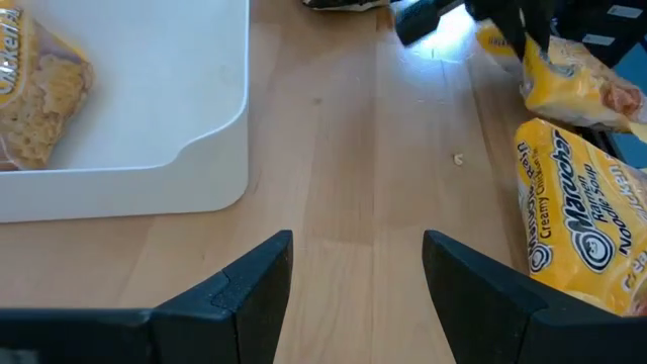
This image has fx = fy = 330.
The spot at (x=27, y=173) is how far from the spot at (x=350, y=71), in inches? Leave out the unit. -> 9.7
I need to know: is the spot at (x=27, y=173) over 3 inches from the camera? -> Yes
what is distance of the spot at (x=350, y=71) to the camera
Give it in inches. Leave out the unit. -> 12.1
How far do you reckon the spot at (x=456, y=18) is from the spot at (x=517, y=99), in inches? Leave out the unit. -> 5.4
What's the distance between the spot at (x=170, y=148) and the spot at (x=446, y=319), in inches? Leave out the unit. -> 8.5
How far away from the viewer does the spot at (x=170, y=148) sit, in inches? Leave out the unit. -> 9.3
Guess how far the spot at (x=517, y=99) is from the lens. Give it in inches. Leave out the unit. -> 12.2
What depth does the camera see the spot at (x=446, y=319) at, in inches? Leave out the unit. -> 3.5
